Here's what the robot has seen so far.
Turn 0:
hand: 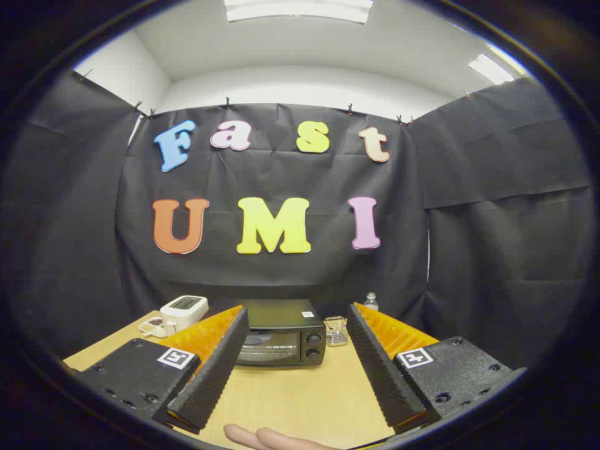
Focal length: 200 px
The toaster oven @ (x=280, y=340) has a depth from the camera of 42.9 centimeters.
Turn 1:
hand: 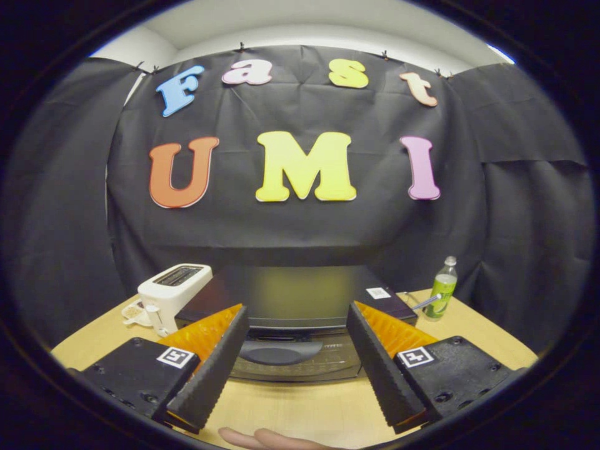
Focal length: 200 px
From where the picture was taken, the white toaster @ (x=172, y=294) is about 31.3 centimeters away.
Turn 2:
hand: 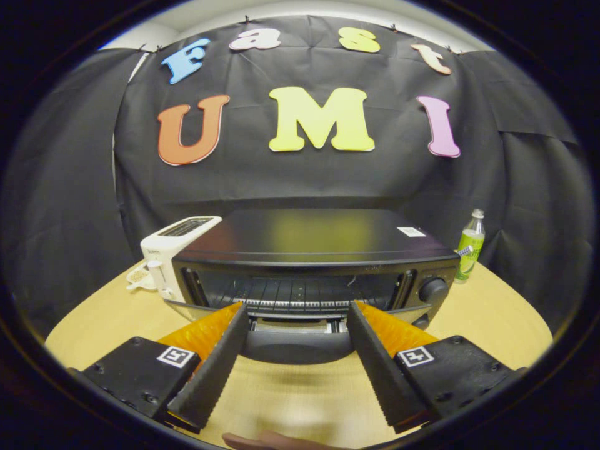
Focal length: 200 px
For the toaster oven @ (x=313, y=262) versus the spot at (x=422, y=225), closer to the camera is the toaster oven @ (x=313, y=262).
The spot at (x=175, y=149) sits 60.9 centimeters from the camera.
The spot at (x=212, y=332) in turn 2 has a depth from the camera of 9.5 centimeters.
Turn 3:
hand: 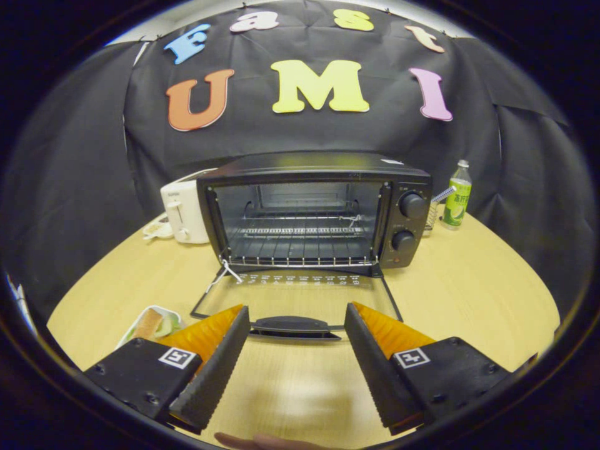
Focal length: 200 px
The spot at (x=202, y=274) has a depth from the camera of 33.5 centimeters.
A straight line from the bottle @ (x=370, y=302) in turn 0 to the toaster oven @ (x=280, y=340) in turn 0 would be 34.7 centimeters long.
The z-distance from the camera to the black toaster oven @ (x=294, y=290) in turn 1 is 31.6 centimeters.
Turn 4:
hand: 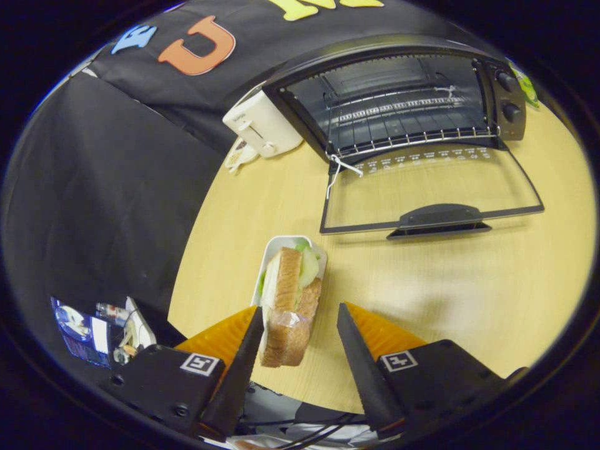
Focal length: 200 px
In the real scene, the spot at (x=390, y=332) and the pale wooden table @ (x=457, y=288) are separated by 12.2 centimeters, point to point.
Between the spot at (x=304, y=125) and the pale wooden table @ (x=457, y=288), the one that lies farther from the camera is the spot at (x=304, y=125).
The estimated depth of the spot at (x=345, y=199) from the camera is 28.1 centimeters.
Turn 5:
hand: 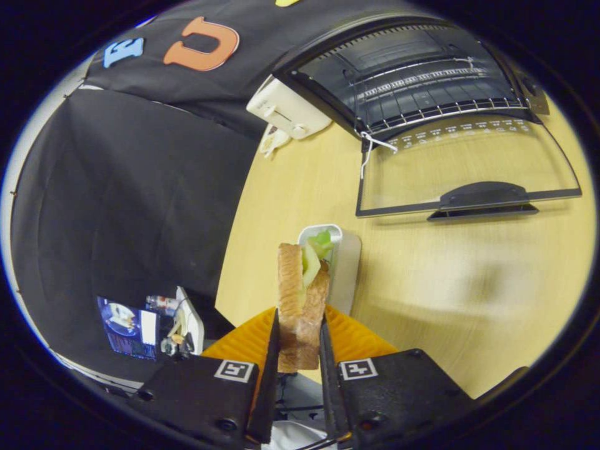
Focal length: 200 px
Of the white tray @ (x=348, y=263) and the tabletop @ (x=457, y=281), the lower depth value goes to the tabletop.
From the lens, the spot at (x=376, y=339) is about 8.4 centimeters away.
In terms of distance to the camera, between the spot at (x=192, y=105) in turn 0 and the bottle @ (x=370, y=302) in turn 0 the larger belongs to the spot at (x=192, y=105) in turn 0.
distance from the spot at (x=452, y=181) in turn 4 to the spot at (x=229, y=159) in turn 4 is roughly 58.5 centimeters
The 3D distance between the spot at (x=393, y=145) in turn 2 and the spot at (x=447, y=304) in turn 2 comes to 57.3 centimeters.
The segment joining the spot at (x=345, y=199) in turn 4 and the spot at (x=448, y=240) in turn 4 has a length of 15.6 centimeters.
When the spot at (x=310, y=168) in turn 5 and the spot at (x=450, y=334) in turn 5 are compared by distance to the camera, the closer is the spot at (x=450, y=334) in turn 5.
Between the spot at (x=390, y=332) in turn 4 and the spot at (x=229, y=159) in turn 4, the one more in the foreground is the spot at (x=390, y=332) in turn 4.
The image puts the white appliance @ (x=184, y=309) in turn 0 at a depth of 54.3 centimeters.
